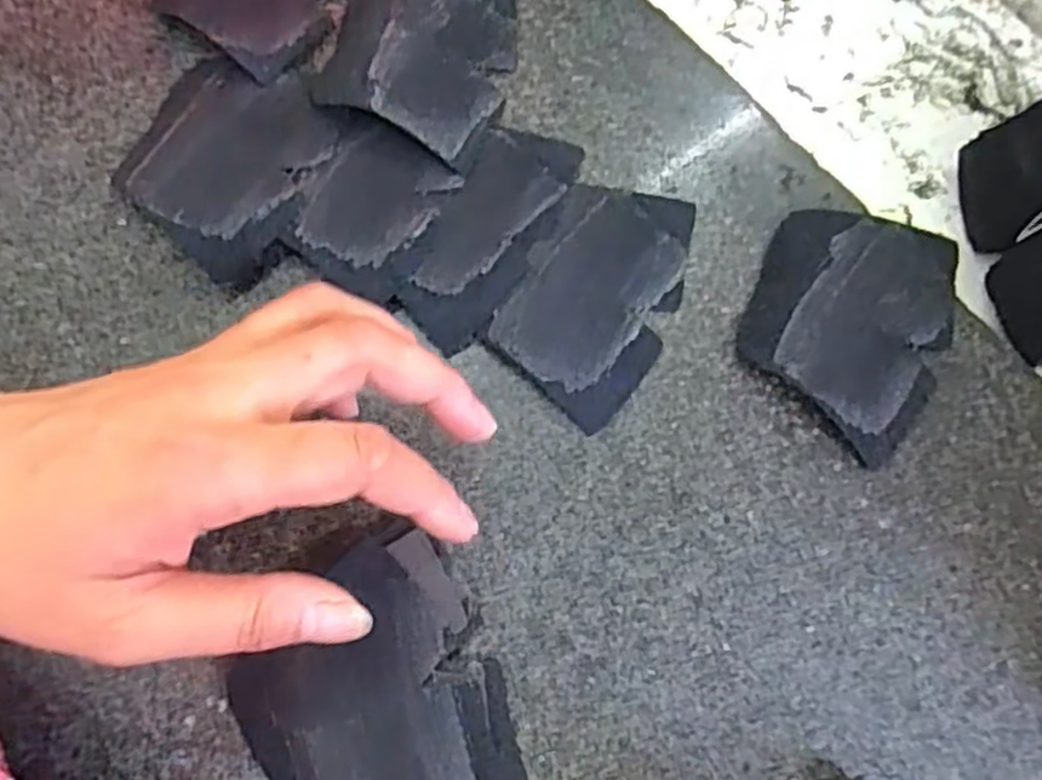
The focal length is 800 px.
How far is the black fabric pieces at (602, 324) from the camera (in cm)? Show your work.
Endpoints: (693, 205), (567, 417)
Actual span ≈ 9.7 cm
Span in the image = sqrt((693 - 567)^2 + (417 - 205)^2) = 247 px
Distance = focal length * actual span / span in the image = 800 * 9.7 / 247 = 31.4 cm
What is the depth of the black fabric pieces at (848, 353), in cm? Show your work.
Endpoints: (947, 240), (862, 465)
Actual span ≈ 9.4 cm
Span in the image = sqrt((947 - 862)^2 + (465 - 240)^2) = 241 px
Distance = focal length * actual span / span in the image = 800 * 9.4 / 241 = 31.2 cm
